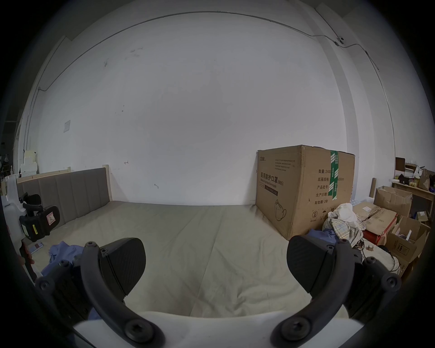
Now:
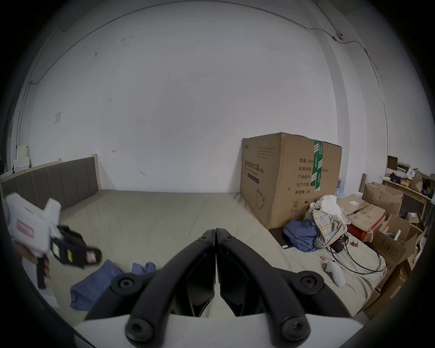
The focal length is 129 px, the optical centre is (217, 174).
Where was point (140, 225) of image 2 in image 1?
[158, 239]
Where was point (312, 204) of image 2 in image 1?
[330, 213]
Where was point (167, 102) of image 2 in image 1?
[181, 114]
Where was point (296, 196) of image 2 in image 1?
[315, 206]
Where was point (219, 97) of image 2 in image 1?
[233, 109]
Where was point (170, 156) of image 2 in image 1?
[185, 169]
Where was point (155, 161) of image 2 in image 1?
[169, 173]
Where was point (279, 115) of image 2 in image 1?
[292, 125]
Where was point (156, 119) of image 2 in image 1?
[171, 131]
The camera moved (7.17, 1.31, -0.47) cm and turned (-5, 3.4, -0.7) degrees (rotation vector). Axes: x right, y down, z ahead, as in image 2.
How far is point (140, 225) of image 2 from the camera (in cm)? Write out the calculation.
Match in image 1: (158, 239)
Lens distortion: too large to triangulate
Depth by eye ≈ 58.3 cm
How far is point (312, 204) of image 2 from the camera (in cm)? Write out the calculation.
Match in image 1: (330, 213)
Lens distortion: too large to triangulate
Depth by eye ≈ 59.4 cm
